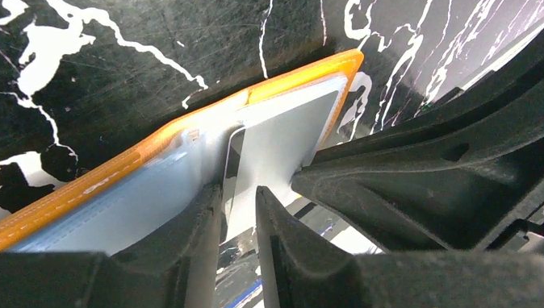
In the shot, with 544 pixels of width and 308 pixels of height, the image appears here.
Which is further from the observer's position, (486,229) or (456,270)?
(486,229)

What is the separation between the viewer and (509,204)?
0.12 meters

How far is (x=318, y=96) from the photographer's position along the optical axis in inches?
5.43

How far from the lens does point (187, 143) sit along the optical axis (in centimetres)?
10.7

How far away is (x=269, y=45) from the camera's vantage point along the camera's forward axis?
0.12 m

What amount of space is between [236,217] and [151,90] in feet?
0.30

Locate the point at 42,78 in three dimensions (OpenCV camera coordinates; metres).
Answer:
(-0.050, -0.016, 0.071)

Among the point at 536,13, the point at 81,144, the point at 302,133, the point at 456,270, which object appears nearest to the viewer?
the point at 456,270

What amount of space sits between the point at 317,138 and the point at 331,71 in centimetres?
3.5

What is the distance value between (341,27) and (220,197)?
83 mm

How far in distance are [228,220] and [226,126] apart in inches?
2.56

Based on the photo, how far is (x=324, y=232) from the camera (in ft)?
1.14

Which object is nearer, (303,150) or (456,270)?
(456,270)

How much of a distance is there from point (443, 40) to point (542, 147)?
134 millimetres

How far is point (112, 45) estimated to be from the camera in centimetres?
7.8

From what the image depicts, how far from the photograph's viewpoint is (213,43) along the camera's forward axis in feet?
0.32

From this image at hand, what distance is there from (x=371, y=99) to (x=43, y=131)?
17.4 centimetres

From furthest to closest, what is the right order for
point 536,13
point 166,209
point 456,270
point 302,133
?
point 536,13 → point 302,133 → point 166,209 → point 456,270

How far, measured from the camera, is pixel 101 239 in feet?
0.34

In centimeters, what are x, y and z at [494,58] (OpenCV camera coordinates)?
(21.6, -9.3, 35.5)

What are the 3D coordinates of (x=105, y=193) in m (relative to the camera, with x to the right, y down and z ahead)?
(-0.047, 0.011, 0.094)

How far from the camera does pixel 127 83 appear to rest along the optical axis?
0.09 meters

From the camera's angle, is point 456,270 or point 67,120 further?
point 67,120
